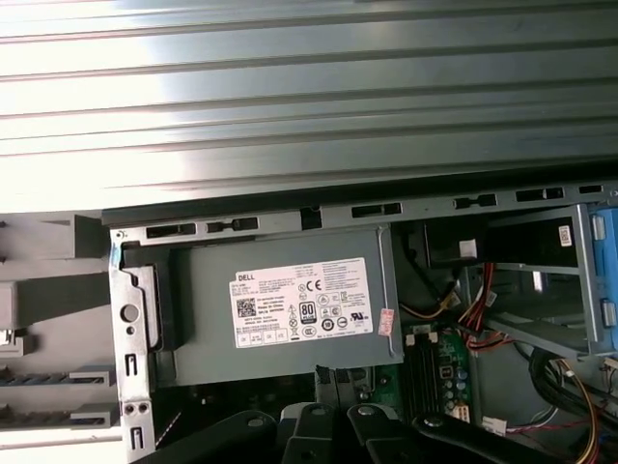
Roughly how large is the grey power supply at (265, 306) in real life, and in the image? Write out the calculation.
True size ≈ 12.0 cm
Edge pixels: (182, 315), (396, 293)
Size in pixels = √((396 − 182)² + (315 − 293)²) = 215 px
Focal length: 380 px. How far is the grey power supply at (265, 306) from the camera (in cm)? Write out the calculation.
Distance from the camera = focal length × true size / size in pixels = 380 × 12.0 / 215 = 21.2 cm
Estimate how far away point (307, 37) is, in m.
0.384
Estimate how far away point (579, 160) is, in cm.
38.1
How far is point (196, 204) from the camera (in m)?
0.206
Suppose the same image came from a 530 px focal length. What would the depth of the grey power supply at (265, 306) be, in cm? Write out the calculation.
Distance from the camera = focal length × true size / size in pixels = 530 × 12.0 / 215 = 29.6 cm
